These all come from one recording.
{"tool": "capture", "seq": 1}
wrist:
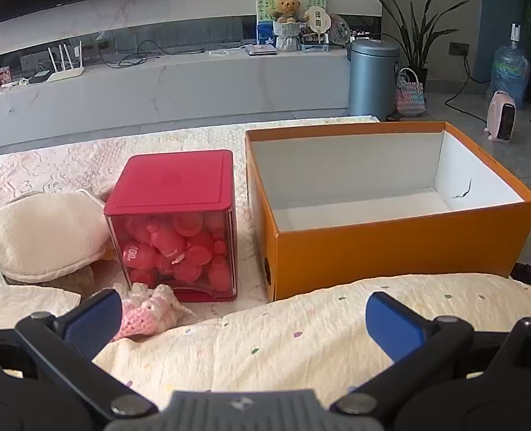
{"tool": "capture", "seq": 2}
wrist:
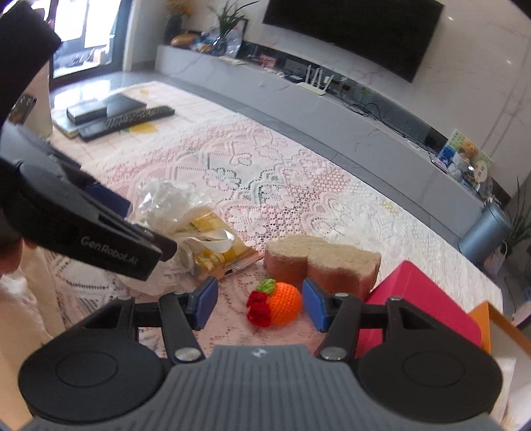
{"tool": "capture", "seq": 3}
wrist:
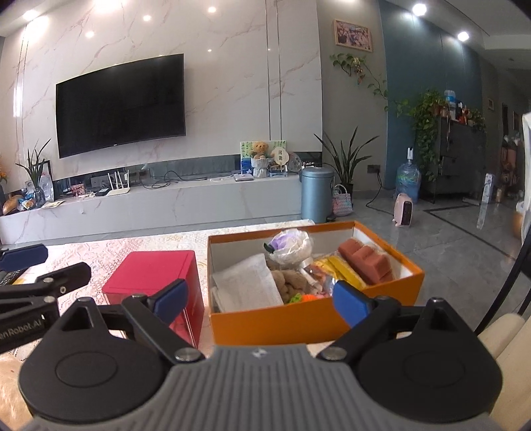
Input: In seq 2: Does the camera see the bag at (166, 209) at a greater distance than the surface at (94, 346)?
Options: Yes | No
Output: Yes
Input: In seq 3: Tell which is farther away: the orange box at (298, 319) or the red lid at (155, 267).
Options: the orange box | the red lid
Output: the red lid
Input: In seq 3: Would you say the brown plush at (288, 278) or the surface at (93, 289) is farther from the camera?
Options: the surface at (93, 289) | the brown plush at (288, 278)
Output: the surface at (93, 289)
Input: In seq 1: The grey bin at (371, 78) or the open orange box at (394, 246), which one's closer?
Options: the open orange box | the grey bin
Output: the open orange box
